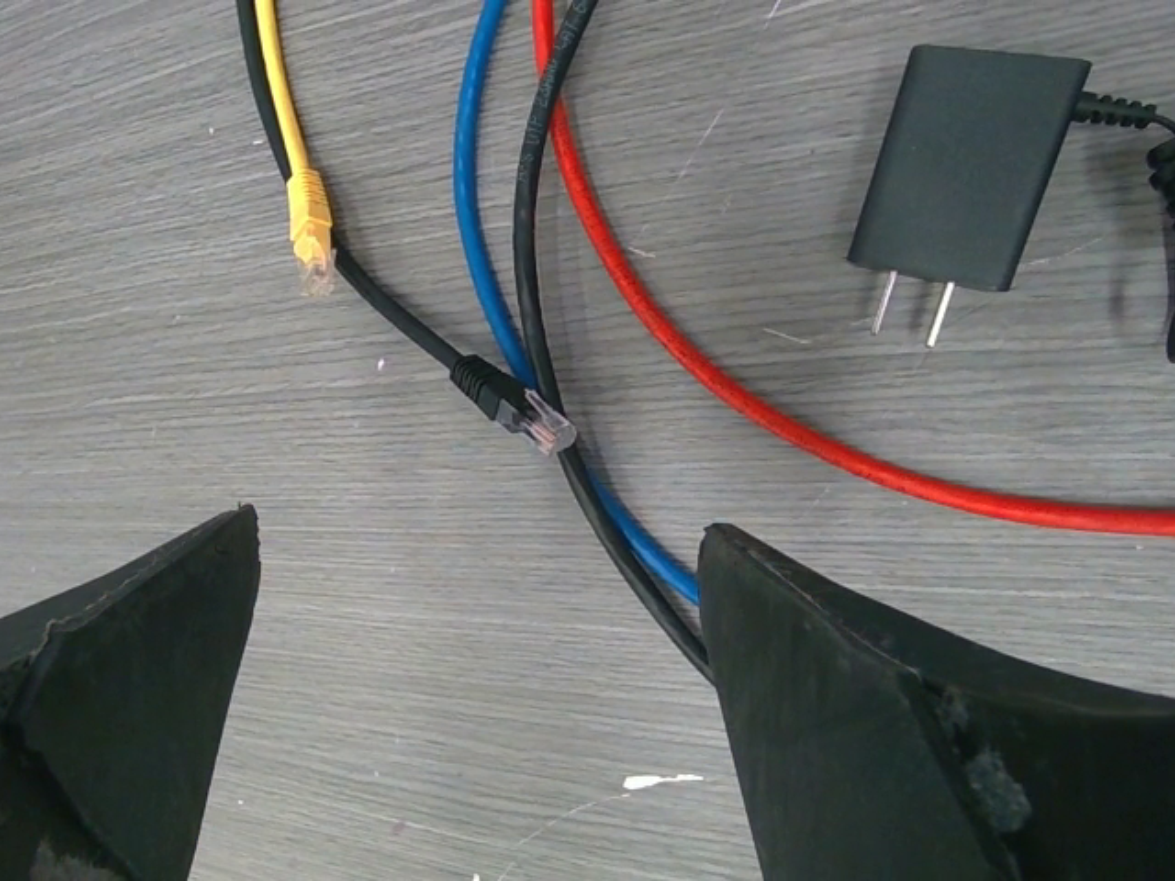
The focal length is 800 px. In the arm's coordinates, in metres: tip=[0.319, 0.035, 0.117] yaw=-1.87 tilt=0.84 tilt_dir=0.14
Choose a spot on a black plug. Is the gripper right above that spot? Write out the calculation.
Black plug: pixel (986, 101)
Spot straight below the gripper: (621, 457)
Gap right in the picture ~ 0.087 m
Gap up in the picture ~ 0.088 m
Picture right, in the arm's axes = (cos(yaw), sin(yaw)) = (cos(-1.87), sin(-1.87)) = (-0.295, -0.956)
Picture up, in the arm's axes = (-sin(yaw), cos(yaw)) = (0.956, -0.295)
Move = gap right * picture right + gap up * picture up = 0.087 * (-0.295, -0.956) + 0.088 * (0.956, -0.295) = (0.058, -0.109) m
Goal = tip + move = (0.319, 0.035) + (0.058, -0.109) = (0.377, -0.074) m
Length of the move = sqrt(0.058**2 + (-0.109)**2) = 0.123 m
Lined up (within 0.02 m)? 0.123 >= 0.02, so no
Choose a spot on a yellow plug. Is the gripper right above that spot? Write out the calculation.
Yellow plug: pixel (305, 188)
Spot straight below the gripper: (621, 457)
Gap right in the picture ~ -0.100 m
Gap up in the picture ~ 0.083 m
Picture right, in the arm's axes = (cos(yaw), sin(yaw)) = (cos(-1.87), sin(-1.87)) = (-0.295, -0.956)
Picture up, in the arm's axes = (-sin(yaw), cos(yaw)) = (0.956, -0.295)
Move = gap right * picture right + gap up * picture up = -0.100 * (-0.295, -0.956) + 0.083 * (0.956, -0.295) = (0.109, 0.071) m
Goal = tip + move = (0.319, 0.035) + (0.109, 0.071) = (0.428, 0.106) m
Length of the move = sqrt(0.109**2 + 0.071**2) = 0.130 m
Lined up (within 0.02 m)? 0.130 >= 0.02, so no
